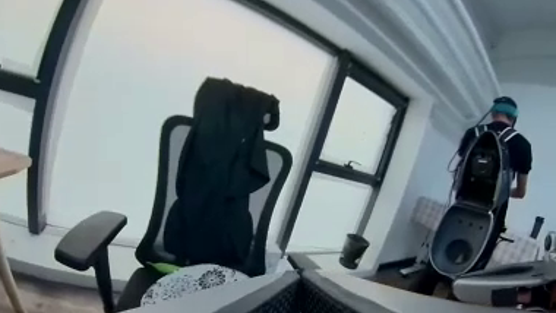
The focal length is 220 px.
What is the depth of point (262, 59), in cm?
134.4
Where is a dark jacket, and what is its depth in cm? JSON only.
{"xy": [221, 164], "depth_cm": 78.2}
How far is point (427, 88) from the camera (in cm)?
176.1
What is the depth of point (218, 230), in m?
0.75
